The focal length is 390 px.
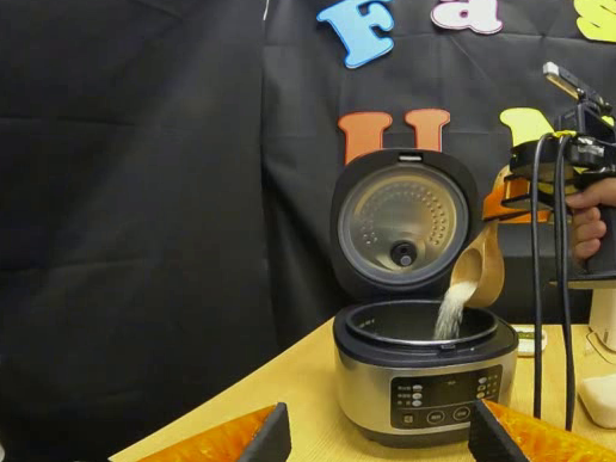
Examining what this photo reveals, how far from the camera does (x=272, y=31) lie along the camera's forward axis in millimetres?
1110

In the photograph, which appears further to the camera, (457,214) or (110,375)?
(110,375)

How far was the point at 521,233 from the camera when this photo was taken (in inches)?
33.71

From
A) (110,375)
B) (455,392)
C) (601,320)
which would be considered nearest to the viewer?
(455,392)

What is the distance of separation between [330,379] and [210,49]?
978 millimetres

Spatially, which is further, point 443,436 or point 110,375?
point 110,375

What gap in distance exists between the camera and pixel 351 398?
0.394 m

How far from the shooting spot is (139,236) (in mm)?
846

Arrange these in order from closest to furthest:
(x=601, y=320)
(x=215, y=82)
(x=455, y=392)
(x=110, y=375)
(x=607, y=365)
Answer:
(x=455, y=392) < (x=607, y=365) < (x=601, y=320) < (x=110, y=375) < (x=215, y=82)

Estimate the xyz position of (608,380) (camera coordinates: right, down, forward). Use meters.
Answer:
(0.412, 0.245, 0.375)

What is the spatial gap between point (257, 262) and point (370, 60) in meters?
0.749

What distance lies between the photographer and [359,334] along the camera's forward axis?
420 millimetres

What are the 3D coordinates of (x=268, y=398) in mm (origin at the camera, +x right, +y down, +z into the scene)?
(-70, 277, 515)

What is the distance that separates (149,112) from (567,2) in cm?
124.3

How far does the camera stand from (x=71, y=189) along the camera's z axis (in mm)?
717

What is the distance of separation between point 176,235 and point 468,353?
0.763 metres

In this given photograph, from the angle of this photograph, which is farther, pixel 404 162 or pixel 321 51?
pixel 321 51

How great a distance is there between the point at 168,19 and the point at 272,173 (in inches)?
23.59

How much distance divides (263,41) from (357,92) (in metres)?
0.384

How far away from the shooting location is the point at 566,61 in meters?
0.796

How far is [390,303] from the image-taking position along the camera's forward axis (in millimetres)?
545

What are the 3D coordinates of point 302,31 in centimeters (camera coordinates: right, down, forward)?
(-5.4, -73.2, 109.0)

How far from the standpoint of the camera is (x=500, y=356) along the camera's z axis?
356mm
